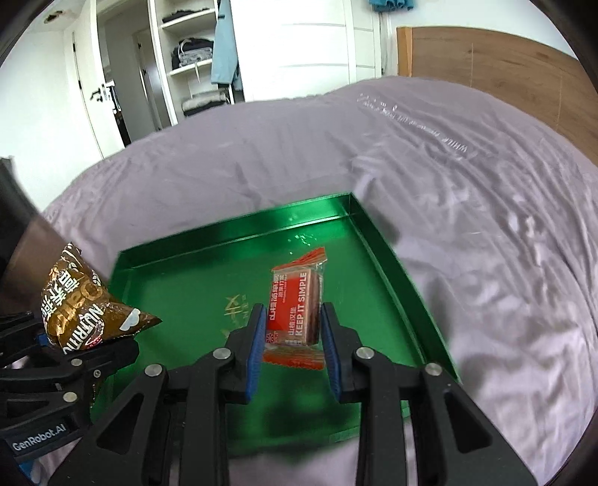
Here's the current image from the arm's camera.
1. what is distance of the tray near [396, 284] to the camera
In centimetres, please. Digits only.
18
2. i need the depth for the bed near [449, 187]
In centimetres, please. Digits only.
26
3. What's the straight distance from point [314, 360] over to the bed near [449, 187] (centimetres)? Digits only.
30
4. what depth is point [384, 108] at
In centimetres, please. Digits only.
57
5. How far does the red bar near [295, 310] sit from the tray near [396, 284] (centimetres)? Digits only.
11
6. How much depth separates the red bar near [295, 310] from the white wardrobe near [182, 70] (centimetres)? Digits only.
85
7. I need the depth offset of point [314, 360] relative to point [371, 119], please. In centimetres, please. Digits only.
-40
